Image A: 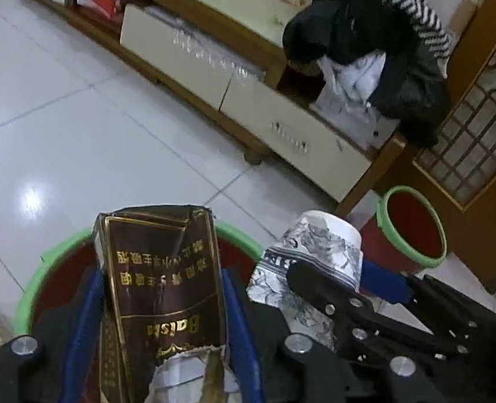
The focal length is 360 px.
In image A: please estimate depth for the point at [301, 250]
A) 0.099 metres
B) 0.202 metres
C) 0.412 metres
B)

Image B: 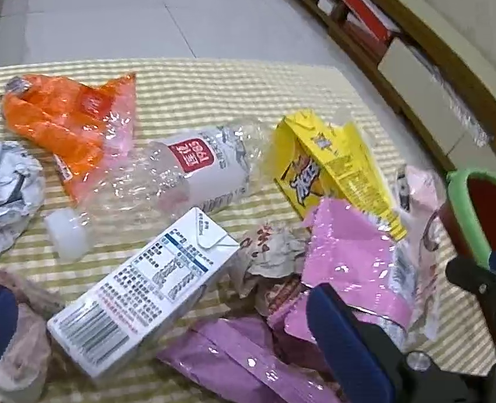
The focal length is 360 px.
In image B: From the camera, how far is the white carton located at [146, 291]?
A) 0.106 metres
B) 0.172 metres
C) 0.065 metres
B)

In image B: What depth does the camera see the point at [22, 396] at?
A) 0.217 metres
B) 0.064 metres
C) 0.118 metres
C)

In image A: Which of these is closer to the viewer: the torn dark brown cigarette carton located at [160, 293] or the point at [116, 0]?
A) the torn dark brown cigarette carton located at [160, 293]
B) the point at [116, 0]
A)

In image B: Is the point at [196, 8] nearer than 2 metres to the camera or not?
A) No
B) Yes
B)

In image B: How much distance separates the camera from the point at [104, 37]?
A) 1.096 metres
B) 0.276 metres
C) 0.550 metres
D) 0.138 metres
A)

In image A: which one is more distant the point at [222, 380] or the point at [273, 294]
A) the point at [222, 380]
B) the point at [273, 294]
B)

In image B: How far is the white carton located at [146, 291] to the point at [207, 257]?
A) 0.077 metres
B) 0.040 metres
B)

